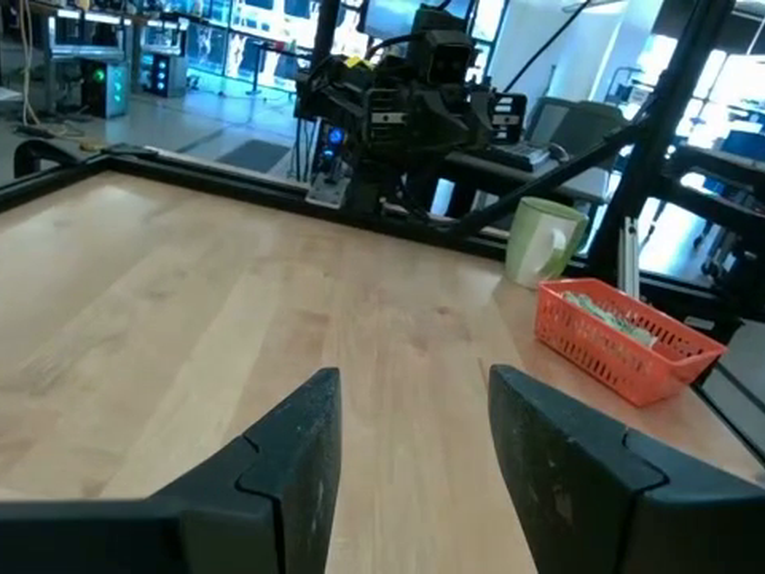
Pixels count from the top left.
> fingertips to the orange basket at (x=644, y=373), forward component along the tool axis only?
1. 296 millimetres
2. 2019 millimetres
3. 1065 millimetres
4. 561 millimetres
1
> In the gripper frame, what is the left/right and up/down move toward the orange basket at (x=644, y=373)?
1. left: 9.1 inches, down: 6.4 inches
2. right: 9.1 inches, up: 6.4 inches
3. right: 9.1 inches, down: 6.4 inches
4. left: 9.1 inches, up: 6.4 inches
3
